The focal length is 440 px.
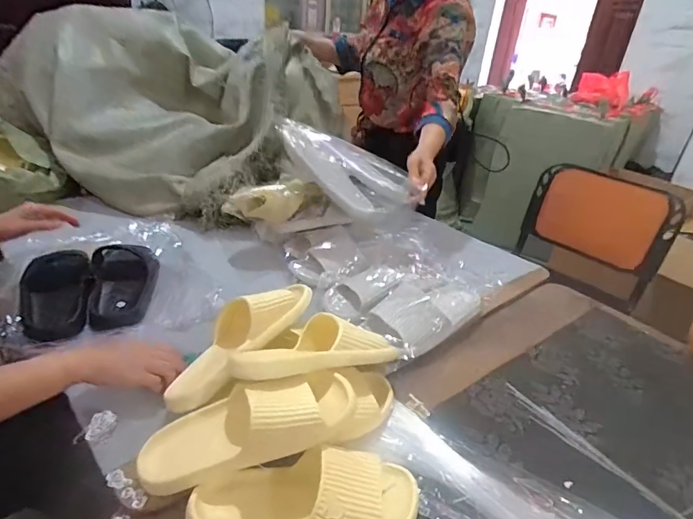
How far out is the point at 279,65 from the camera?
1.24m

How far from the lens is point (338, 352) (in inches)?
22.51

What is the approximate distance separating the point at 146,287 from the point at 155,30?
0.76 m

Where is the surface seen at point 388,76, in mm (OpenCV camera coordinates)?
(118, -505, 1233)

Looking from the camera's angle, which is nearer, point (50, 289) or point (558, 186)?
point (50, 289)

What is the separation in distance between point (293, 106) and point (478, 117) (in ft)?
5.86

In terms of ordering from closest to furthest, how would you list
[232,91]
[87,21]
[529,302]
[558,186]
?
[529,302] → [87,21] → [232,91] → [558,186]

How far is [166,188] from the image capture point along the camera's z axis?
1031mm

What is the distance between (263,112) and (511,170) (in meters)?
1.87

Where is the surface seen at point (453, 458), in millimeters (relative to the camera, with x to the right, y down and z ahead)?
(140, 260, 561)

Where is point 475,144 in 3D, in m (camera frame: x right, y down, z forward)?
(0.792, -0.702, 2.702)

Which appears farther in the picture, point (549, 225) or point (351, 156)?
point (549, 225)

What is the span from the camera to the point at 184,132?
4.117ft

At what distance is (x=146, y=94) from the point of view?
3.823 feet

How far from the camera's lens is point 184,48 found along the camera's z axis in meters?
1.26

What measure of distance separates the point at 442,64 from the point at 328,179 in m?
0.45

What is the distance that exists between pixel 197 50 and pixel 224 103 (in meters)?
0.20

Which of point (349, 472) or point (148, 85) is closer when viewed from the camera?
point (349, 472)

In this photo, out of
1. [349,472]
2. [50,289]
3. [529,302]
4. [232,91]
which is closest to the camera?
[349,472]

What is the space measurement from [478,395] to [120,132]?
1.08 metres

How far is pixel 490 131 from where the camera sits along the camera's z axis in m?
2.68

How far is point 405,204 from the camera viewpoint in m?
0.94

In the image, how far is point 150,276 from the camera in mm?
842
